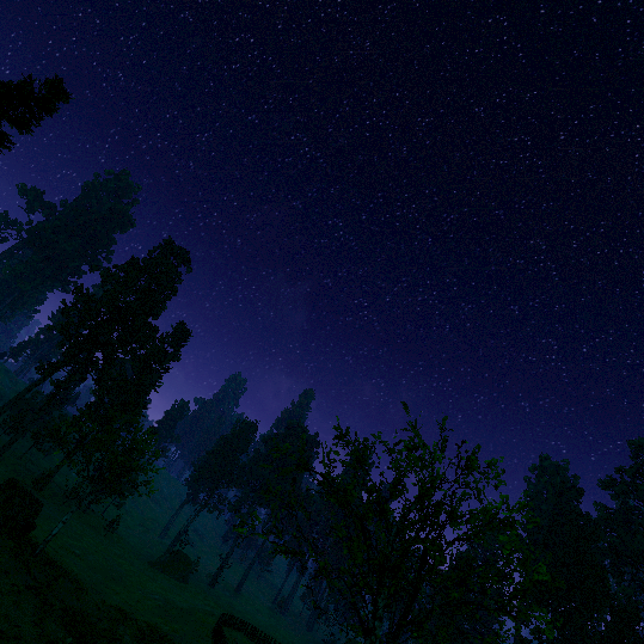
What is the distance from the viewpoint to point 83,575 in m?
33.5

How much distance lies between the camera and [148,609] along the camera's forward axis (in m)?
35.8

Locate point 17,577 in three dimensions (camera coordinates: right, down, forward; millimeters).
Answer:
(-16897, 14276, 21569)

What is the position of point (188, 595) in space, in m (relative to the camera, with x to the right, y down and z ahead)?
(-19.10, 39.43, 54.95)

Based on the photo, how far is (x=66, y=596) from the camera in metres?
24.0

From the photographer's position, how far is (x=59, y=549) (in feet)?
116

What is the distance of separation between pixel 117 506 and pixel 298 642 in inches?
1643

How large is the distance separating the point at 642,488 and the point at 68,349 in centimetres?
10431

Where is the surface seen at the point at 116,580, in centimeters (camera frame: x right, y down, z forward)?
(-2108, 2668, 3964)

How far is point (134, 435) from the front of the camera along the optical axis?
101ft

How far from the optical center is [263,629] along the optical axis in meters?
61.8

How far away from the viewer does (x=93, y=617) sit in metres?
24.0

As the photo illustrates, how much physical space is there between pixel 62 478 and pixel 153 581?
132 feet

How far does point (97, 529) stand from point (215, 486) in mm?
22360

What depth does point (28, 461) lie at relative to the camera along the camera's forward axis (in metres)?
66.8

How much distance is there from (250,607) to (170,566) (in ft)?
82.6

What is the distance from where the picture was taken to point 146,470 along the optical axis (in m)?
29.4

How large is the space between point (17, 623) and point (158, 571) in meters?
49.5
